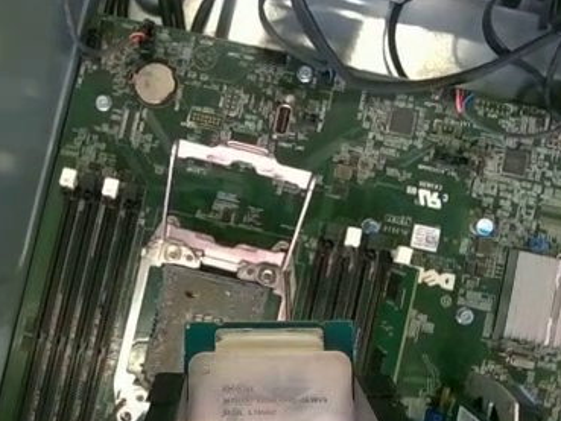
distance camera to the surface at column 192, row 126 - 29.4 cm
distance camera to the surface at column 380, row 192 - 29.9 cm
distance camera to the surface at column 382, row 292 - 29.2 cm
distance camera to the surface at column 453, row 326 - 30.1 cm
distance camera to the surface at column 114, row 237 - 29.0 cm
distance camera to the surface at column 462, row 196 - 30.1 cm
